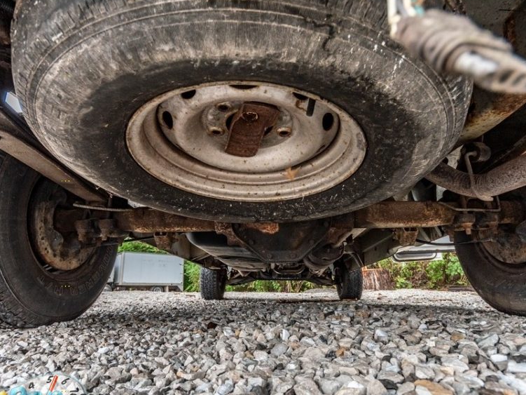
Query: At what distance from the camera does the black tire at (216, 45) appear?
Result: 0.57 meters
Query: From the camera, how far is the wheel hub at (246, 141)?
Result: 0.86 meters
